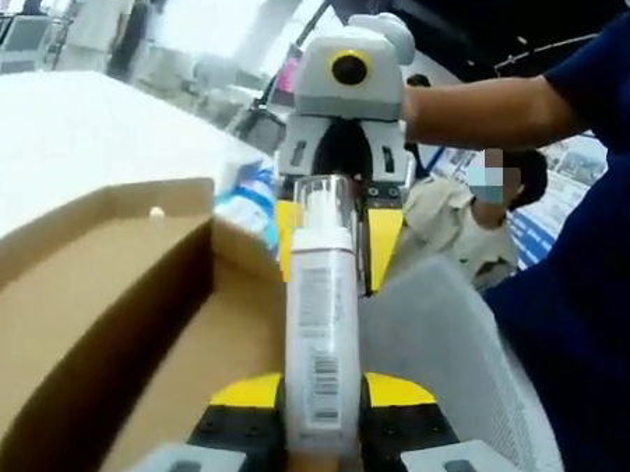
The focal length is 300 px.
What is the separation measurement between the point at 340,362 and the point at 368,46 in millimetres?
181

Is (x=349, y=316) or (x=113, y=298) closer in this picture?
(x=349, y=316)

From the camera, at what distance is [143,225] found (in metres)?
0.265

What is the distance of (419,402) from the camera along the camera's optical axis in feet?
0.250

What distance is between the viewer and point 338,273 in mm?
118

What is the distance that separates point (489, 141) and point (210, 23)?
525.2cm

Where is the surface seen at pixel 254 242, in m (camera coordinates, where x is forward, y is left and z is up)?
(0.290, 0.060, -0.006)

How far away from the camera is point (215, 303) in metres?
0.301

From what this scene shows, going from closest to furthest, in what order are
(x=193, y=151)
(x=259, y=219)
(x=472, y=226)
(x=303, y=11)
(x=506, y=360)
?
(x=506, y=360), (x=259, y=219), (x=193, y=151), (x=472, y=226), (x=303, y=11)

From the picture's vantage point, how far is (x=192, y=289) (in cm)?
28.8

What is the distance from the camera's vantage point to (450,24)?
8.869 feet

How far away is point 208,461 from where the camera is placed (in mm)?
49

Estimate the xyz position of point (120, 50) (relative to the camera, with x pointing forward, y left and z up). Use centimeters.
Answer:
(236.1, 227.3, 217.3)

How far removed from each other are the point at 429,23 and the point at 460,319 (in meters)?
4.110

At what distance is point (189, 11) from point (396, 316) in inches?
216.76

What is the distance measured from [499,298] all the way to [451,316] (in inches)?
2.51

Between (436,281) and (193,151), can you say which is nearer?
(436,281)

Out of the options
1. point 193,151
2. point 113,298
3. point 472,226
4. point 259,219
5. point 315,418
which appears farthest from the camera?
point 472,226

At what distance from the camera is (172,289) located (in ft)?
0.777

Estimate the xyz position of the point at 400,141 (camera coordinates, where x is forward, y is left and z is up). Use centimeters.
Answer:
(19.4, -5.9, 6.7)

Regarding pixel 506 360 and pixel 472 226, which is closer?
pixel 506 360

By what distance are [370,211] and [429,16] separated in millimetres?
4095

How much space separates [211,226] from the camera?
28.5 centimetres
